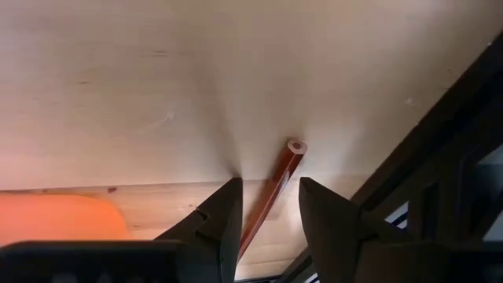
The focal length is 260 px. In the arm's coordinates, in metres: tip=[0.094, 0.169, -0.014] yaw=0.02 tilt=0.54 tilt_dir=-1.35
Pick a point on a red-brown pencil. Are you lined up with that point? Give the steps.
Red-brown pencil: at (277, 185)
Going straight down, the gripper lands at: (272, 178)
Error right in the image ≈ 0.002 m
Error up in the image ≈ -0.005 m
Image right, in the arm's axes = (cos(yaw), sin(yaw)) = (cos(0.02), sin(0.02)) = (1.000, 0.020)
Image up, in the arm's axes = (-sin(yaw), cos(yaw)) = (-0.020, 1.000)
Move = error right × image right + error up × image up = 0.002 × (1.000, 0.020) + (-0.005) × (-0.020, 1.000) = (0.002, -0.005) m
Goal = tip + move = (0.094, 0.169) + (0.002, -0.005) = (0.096, 0.164) m
Length of the move = √(0.002² + (-0.005)²) = 0.005 m
Lined up (within 0.02 m)? 0.005 < 0.02, so yes
